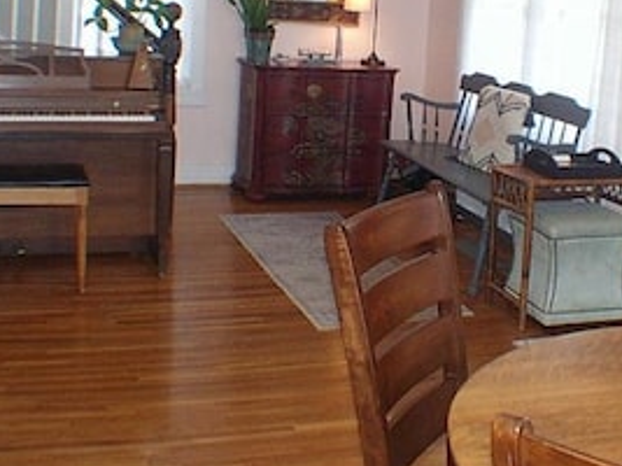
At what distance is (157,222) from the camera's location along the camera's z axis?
16.7ft

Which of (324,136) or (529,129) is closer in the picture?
(529,129)

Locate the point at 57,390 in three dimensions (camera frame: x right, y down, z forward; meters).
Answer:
(-0.80, 0.49, 3.82)

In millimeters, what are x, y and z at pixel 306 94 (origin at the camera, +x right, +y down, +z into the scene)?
(-26, -793, 6640)

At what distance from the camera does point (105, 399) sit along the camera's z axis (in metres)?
3.76

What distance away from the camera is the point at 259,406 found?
148 inches

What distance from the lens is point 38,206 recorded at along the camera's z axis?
5061mm

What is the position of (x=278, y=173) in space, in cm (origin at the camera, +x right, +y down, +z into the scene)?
(-18, -34, 671)

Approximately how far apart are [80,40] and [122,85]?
1618mm

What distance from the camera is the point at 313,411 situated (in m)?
3.74

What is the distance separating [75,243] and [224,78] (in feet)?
7.14

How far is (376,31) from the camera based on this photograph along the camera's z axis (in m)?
7.18

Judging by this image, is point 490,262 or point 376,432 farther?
point 490,262

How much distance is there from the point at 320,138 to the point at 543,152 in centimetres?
226

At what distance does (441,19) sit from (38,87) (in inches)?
116

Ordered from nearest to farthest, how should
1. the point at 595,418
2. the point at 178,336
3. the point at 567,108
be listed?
1. the point at 595,418
2. the point at 178,336
3. the point at 567,108

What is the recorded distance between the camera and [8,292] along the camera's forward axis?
479cm

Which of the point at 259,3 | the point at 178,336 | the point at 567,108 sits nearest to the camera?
the point at 178,336

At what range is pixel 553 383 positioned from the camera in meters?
1.87

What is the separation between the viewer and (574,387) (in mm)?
1854

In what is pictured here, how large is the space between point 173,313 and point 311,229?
160 centimetres

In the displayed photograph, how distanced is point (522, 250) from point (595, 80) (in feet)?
3.53

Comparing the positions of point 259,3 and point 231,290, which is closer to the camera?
point 231,290
